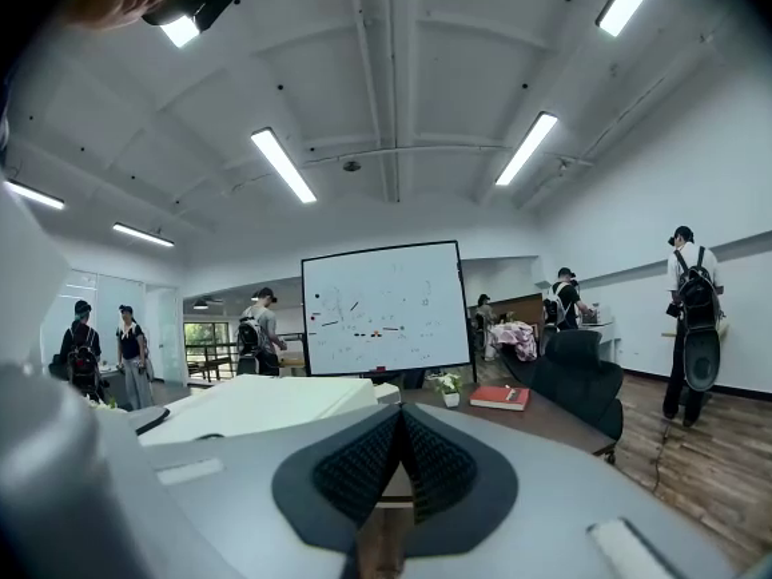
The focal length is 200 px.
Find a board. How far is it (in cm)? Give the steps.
Pixel: (383, 308)
Edges: (304, 316), (464, 302)
Size in pixels = sqrt((464 - 304)^2 + (316 - 302)^2) = 161 px
Physical size ≈ 120.3 cm
Distance from the camera = focal length * physical size / size in pixels = 200 * 120.3 / 161 = 149.4 cm
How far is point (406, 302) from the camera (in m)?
1.439
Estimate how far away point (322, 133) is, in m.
2.131
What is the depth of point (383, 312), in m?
1.441
